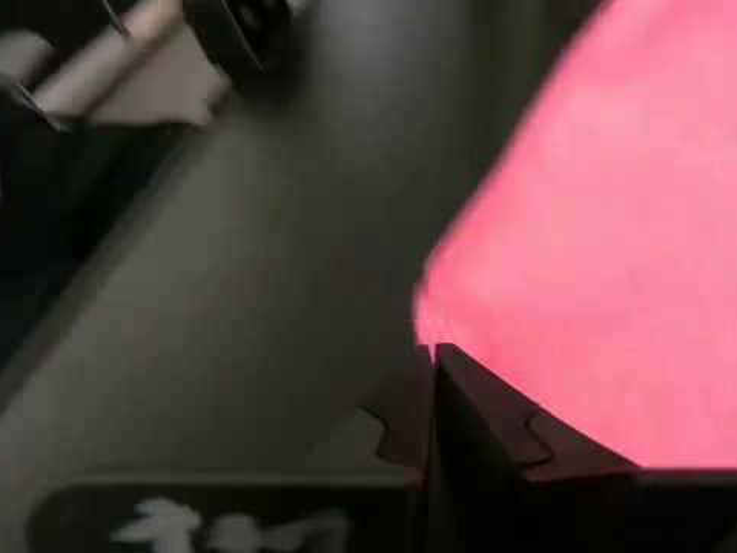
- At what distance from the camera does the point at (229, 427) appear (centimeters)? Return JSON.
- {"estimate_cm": 15.8}
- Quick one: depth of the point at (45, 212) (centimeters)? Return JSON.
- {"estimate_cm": 53.9}
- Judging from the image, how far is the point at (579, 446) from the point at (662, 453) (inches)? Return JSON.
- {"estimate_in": 3.1}
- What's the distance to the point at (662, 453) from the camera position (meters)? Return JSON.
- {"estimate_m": 0.122}
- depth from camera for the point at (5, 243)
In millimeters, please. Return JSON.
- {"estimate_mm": 522}
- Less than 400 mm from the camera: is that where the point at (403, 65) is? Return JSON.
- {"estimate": true}
